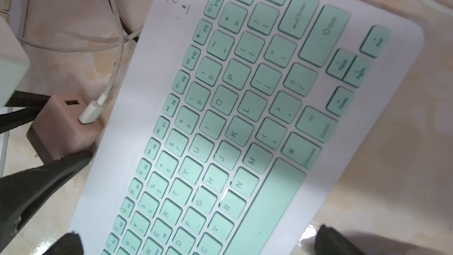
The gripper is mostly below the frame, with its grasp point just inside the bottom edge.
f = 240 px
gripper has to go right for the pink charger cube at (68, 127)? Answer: no
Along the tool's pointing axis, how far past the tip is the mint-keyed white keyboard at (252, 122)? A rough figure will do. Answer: 3 in.
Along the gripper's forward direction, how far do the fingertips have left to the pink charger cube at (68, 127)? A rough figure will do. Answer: 4 in more.
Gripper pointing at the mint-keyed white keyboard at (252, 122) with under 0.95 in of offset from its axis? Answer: no
